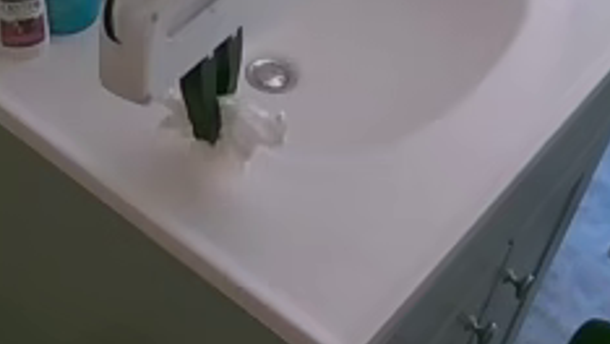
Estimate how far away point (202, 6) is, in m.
0.680
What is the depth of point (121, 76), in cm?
64.9
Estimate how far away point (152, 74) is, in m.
0.649
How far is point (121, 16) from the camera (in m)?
0.622
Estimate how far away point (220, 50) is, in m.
0.744
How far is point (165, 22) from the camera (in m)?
0.641
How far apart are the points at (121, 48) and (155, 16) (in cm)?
3.0
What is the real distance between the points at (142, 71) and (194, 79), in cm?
9.9
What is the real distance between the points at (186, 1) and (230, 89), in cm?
13.1
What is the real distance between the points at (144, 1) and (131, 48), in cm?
3.1
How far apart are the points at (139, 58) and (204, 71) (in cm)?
9.6
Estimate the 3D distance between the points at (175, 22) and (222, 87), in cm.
11.6
